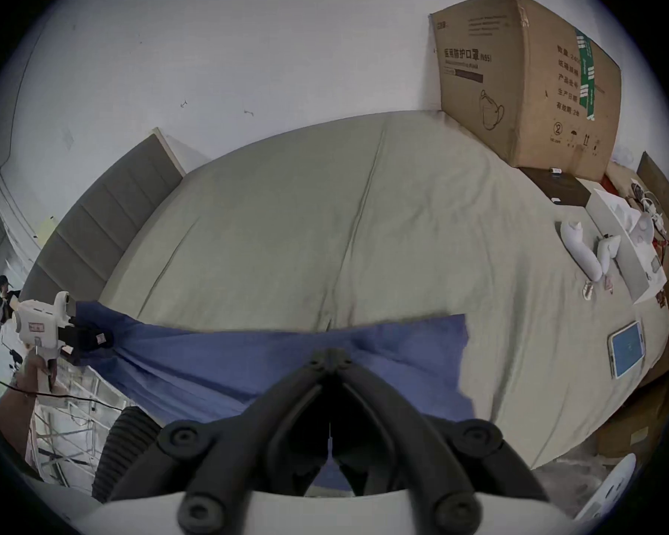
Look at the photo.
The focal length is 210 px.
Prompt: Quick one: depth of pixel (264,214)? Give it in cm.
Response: 45 centimetres.

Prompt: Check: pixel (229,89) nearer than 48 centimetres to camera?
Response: No.

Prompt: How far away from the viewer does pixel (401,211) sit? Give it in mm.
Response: 359 millimetres.

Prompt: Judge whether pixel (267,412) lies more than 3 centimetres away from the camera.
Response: Yes.

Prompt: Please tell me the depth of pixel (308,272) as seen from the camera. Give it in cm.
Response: 33 centimetres.

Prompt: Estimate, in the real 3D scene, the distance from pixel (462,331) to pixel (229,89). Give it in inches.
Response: 49 inches.

